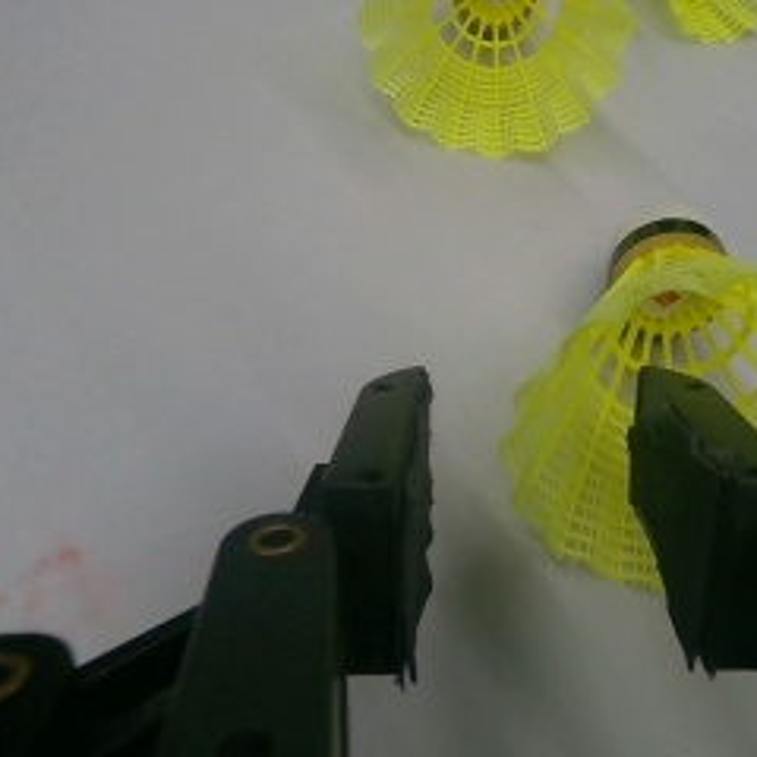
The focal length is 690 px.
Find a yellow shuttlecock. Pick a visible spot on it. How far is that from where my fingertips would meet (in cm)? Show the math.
Where the fingertips would meet: pixel (529, 418), depth ~ 11.2 cm
Yellow shuttlecock: pixel (493, 70), depth ~ 20.1 cm
Ahead = object depth - fingertip depth = 20.1 - 11.2 = 8.9 cm
Right of the fingertips ~ -0.3 cm
Down from the fingertips ~ -9.7 cm
Total distance = sqrt(ahead**2 + right**2 + down**2) = sqrt(8.9**2 + (-0.3)**2 + (-9.7)**2) = 13.2 cm
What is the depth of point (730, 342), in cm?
14.9
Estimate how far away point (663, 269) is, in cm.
12.0
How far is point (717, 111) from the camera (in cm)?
22.2
